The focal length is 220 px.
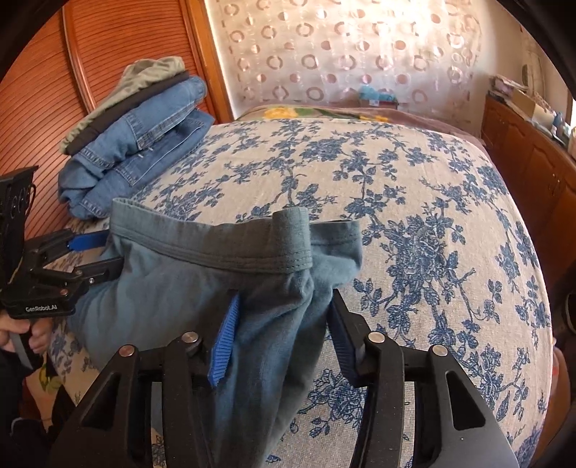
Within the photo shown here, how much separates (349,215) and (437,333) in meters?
0.110

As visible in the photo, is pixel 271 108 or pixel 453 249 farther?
pixel 271 108

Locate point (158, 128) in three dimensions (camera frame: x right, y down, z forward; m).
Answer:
(-0.170, -0.150, 0.242)

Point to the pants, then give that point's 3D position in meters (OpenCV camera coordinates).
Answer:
(179, 288), at (-0.067, 0.033, 0.132)

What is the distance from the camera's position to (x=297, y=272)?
0.103 metres

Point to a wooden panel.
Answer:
[108,72]

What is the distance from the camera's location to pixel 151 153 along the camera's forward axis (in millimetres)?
257

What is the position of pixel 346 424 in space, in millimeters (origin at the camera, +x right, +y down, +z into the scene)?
(32, 92, 77)

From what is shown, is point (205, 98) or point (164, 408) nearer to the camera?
point (164, 408)

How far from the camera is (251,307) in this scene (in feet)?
0.350

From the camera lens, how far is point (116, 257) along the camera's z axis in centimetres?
14.6

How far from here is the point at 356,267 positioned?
0.128 metres

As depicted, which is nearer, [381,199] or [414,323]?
[414,323]

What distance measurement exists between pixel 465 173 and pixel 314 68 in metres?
1.880

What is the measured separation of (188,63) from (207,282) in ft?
4.252

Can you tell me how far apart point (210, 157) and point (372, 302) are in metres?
0.273

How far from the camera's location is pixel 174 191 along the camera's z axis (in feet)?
0.800

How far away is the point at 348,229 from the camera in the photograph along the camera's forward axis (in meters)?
0.126

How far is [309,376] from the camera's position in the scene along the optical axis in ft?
0.306
